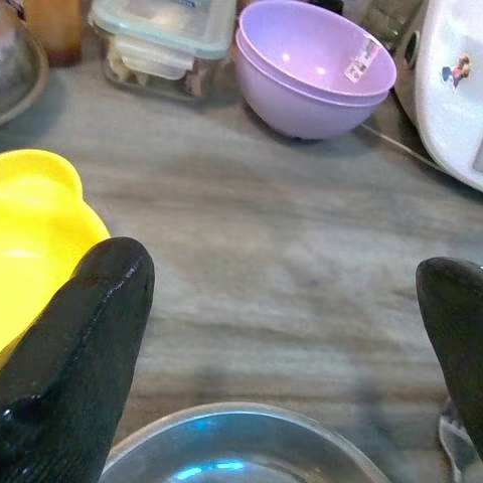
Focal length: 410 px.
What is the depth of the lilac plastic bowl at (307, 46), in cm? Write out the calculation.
Real size ≈ 14.0 cm
Edge pixels: (240, 17), (393, 83)
Size in pixels = √((393 − 240)² + (83 − 17)²) = 167 px
Depth = focal length × real size / size in pixels = 410 × 14.0 / 167 = 34.4 cm
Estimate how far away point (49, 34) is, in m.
0.322
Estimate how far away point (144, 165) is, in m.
0.305
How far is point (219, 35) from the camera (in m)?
0.337
